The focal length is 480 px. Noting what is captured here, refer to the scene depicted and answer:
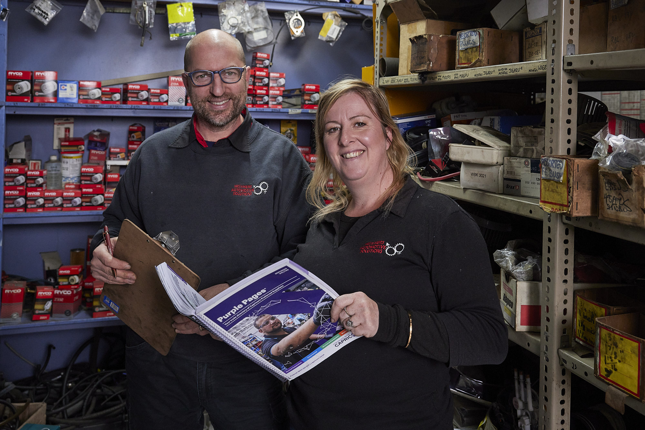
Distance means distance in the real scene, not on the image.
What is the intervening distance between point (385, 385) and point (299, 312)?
0.31 metres

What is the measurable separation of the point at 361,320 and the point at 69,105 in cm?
260

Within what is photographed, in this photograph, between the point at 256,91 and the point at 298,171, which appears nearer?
the point at 298,171

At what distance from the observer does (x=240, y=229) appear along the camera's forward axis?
1752mm

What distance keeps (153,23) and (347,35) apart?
1.45m

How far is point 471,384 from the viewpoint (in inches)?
81.4

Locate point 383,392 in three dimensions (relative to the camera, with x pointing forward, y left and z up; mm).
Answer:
(1225, -154, -449)

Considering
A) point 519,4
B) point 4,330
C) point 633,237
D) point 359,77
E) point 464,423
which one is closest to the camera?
point 633,237

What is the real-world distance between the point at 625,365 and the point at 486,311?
359 mm

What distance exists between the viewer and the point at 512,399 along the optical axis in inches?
70.6

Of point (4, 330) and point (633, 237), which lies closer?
point (633, 237)

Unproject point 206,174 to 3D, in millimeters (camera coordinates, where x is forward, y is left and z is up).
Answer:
(1783, 428, 148)

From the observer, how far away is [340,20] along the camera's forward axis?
349cm

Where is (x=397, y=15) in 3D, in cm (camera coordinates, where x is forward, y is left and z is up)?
(224, -35, 92)

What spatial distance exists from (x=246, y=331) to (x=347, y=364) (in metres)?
0.28

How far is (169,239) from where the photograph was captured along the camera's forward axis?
1.62 m

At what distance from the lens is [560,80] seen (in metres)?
1.40

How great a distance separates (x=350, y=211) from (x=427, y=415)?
1.94 ft

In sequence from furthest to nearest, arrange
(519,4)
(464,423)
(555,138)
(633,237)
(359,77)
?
(359,77)
(464,423)
(519,4)
(555,138)
(633,237)

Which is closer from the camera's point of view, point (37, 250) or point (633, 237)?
point (633, 237)

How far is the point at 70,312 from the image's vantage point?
303cm

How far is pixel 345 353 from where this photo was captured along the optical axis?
1.26 metres

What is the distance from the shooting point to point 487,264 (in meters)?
1.21
